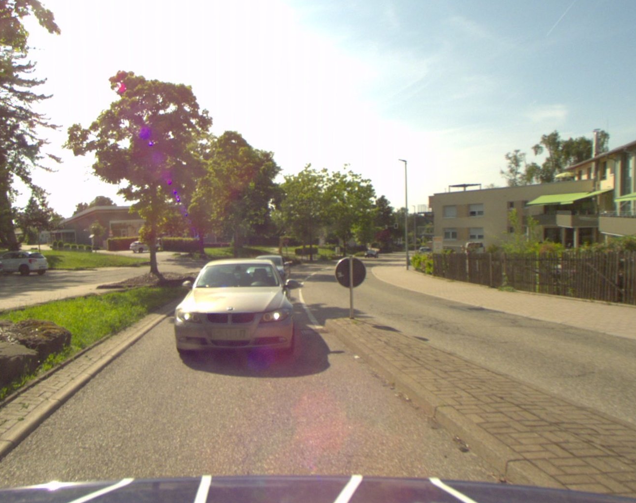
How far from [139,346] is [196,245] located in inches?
1928

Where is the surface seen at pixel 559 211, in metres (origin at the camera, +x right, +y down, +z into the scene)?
(21.96, -3.86, 50.31)

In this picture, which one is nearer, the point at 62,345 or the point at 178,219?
the point at 62,345

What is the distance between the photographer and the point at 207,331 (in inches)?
233

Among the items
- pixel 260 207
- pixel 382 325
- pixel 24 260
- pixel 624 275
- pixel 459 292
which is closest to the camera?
pixel 382 325

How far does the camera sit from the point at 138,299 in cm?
1288

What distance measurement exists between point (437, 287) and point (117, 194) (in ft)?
45.2

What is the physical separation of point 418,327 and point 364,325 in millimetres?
1500

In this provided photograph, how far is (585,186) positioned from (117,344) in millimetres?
53539

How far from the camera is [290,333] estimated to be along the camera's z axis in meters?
7.11

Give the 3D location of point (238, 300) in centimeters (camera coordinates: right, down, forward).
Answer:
(-135, 79, 705)

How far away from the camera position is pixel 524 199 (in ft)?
186

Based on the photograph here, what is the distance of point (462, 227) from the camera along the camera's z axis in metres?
62.8

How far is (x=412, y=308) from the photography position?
13.1 metres

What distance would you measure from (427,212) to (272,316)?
211 ft

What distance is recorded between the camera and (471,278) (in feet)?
64.7

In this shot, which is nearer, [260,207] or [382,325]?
[382,325]

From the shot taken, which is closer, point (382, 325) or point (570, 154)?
point (382, 325)

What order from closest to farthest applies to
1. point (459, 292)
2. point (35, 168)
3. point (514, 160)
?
1. point (459, 292)
2. point (35, 168)
3. point (514, 160)

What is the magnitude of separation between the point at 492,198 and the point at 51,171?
49.5m

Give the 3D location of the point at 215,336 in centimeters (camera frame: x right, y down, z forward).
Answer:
(-161, 129, 652)

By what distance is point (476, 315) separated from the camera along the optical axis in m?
12.0

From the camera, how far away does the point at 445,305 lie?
13.9 metres
